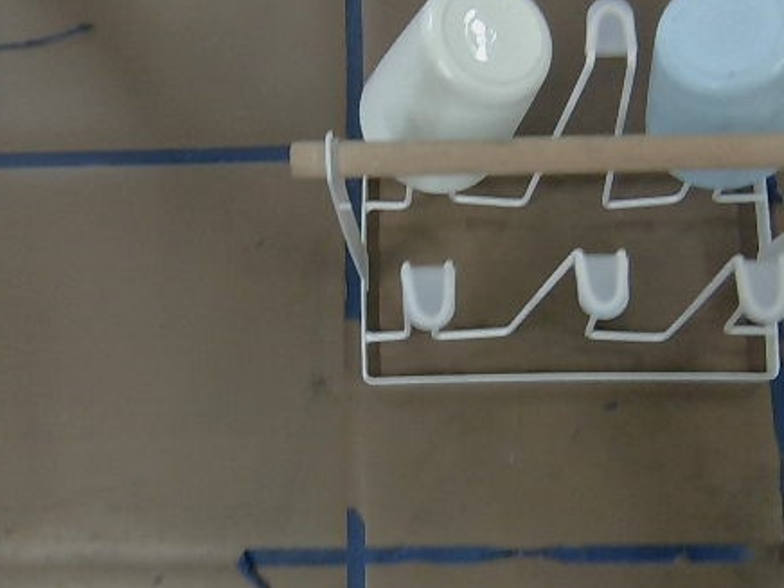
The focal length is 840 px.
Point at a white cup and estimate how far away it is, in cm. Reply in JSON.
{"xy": [455, 62], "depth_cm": 33.5}
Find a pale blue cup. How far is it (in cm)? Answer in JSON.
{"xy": [729, 71], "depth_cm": 34.6}
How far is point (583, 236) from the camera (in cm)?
48.6
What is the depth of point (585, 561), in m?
0.460
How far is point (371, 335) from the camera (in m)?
0.479
